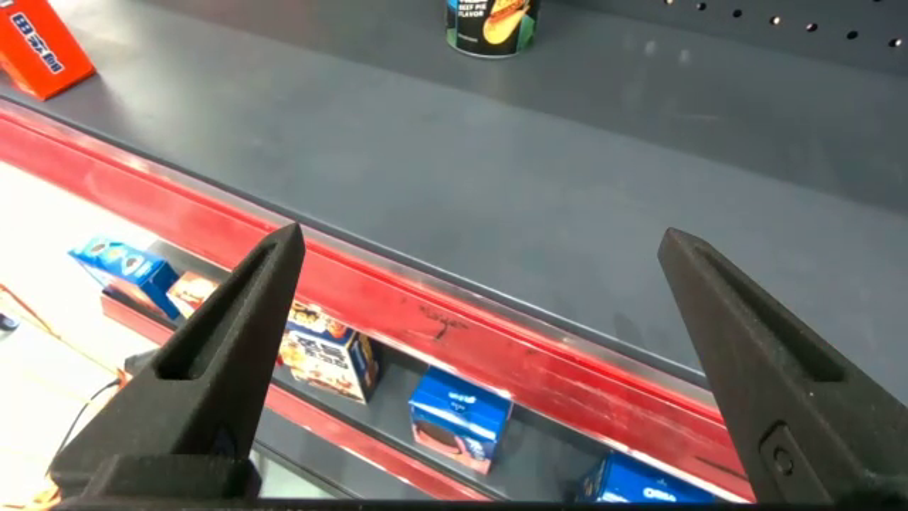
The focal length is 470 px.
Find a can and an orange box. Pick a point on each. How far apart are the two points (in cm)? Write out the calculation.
Can: pixel (490, 23), depth ≈ 33.7 cm
Orange box: pixel (46, 63), depth ≈ 29.9 cm
Gap across the image ≈ 29.5 cm
Depth gap = 33.7 − 29.9 = 3.8 cm
Distance = √(gap across the image² + depth gap²) = √(29.5² + 3.8²) = 29.7 cm
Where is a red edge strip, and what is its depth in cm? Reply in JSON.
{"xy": [603, 402], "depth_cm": 22.1}
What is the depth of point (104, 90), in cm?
31.8
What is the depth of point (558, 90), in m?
0.332
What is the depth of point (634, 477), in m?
0.389
